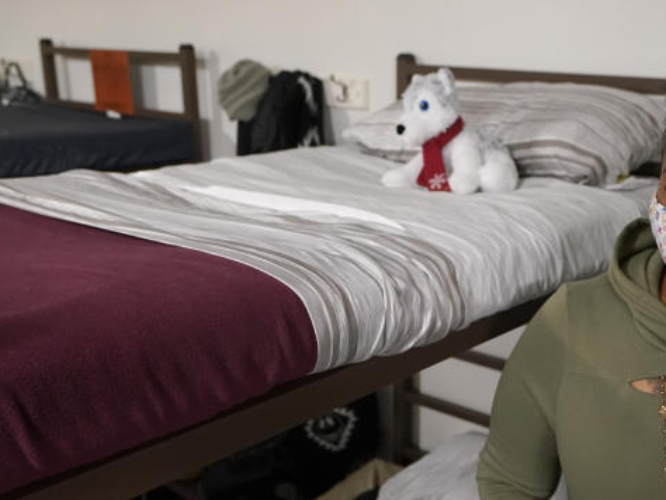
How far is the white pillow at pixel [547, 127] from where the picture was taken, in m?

2.02m

